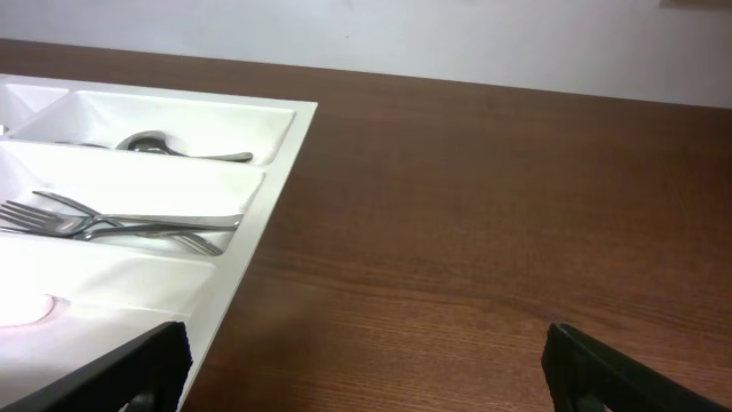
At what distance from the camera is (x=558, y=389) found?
88 mm

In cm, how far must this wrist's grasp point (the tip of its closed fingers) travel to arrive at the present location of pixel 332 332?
16.8

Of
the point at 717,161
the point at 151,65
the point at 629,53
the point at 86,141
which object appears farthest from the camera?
the point at 151,65

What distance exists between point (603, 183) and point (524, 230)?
0.448 feet

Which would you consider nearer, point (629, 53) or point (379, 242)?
point (379, 242)

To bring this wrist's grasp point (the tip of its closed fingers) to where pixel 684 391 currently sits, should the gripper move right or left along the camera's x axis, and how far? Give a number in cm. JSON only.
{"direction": "right", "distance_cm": 5.3}

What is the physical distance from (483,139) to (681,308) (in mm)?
256

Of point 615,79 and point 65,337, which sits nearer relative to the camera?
point 65,337

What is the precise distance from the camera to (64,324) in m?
0.245

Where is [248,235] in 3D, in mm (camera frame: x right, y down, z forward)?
(-76, 20, 248)

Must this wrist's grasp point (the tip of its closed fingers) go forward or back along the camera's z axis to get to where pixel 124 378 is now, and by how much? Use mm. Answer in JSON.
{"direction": "back", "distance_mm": 24}

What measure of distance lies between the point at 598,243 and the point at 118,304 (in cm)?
39.1

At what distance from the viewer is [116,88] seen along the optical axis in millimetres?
403

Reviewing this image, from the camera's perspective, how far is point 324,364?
0.777 feet

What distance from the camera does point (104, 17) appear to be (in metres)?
0.584

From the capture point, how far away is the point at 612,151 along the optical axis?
17.80 inches

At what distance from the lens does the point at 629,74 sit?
0.550m

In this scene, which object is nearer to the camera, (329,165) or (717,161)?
(329,165)

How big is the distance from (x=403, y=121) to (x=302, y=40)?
22.9 centimetres

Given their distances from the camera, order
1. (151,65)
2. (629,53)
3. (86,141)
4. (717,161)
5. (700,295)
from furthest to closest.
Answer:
(151,65)
(629,53)
(717,161)
(86,141)
(700,295)

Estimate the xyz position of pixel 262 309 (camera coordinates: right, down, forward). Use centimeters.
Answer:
(-7.1, 7.5, 26.4)

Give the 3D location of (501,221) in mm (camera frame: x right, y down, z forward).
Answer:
(130, 16, 346)

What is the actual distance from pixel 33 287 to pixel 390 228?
10.63 inches

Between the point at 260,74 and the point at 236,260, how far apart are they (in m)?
0.414

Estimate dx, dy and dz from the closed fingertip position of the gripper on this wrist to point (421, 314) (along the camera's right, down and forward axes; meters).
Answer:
(0.043, 0.044, 0.173)

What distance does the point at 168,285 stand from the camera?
0.244 meters

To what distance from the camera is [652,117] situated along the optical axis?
529 mm
